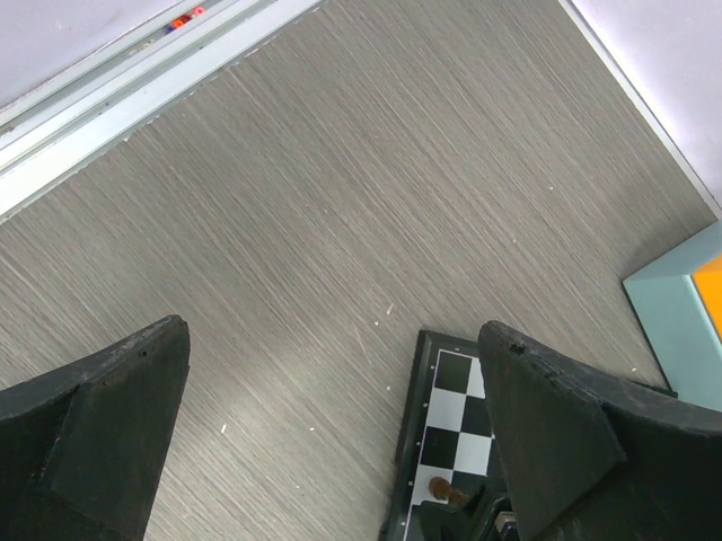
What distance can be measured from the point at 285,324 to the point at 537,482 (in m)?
0.302

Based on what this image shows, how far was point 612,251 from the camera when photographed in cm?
50.8

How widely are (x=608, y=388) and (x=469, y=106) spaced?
42.4 centimetres

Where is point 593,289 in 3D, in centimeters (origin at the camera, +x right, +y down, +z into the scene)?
(23.2, 1.9, 49.5)

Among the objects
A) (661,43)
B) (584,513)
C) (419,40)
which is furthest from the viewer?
(661,43)

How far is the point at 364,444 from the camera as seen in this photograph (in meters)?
0.402

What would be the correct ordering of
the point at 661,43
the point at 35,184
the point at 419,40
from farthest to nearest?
the point at 661,43
the point at 419,40
the point at 35,184

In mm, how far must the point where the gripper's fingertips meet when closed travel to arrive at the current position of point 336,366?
261

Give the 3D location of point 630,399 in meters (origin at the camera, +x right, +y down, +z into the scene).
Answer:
(0.047, 0.023, 0.086)

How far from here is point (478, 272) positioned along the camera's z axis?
45.6cm

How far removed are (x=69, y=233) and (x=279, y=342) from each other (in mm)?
176

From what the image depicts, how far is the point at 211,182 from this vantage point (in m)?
0.387

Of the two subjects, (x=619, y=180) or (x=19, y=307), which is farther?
(x=619, y=180)

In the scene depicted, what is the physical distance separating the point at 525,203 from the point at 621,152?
138 mm

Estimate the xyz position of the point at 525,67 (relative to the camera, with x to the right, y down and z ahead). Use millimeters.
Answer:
(165, -206, 499)

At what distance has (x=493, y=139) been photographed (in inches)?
18.78

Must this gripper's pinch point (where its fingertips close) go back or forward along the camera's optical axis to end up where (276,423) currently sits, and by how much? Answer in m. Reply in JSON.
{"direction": "forward", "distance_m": 0.233}

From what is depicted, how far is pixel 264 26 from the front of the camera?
428 millimetres

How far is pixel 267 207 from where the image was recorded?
1.310ft

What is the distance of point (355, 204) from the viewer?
1.391ft

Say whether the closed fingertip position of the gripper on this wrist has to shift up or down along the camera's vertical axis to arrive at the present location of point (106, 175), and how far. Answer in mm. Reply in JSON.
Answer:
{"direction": "up", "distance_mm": 91}

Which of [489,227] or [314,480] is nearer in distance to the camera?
[314,480]

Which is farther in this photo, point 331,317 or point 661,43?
point 661,43

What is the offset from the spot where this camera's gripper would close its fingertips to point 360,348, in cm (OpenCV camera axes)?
(0.8, 4.7, 26.2)

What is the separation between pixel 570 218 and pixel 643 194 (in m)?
0.103

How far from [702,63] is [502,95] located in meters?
0.202

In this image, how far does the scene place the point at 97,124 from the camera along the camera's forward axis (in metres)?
0.380
